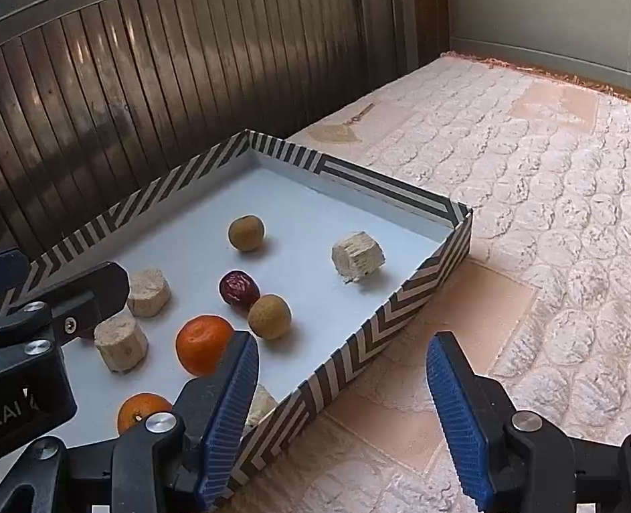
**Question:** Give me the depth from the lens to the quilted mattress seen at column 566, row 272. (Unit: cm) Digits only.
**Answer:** 23.1

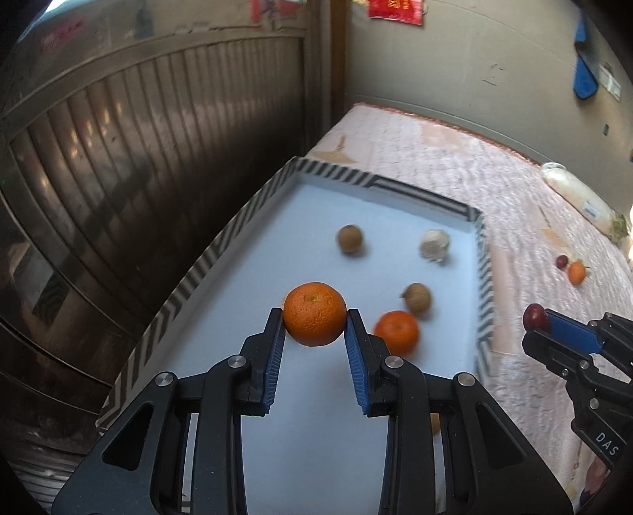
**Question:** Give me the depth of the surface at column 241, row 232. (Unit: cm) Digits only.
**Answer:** 21.7

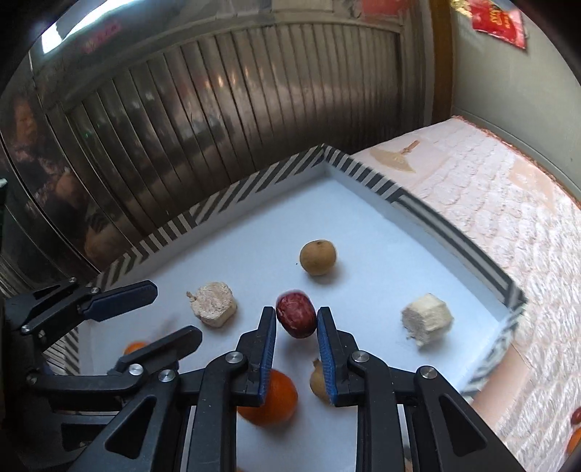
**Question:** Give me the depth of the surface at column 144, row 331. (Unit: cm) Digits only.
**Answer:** 15.4

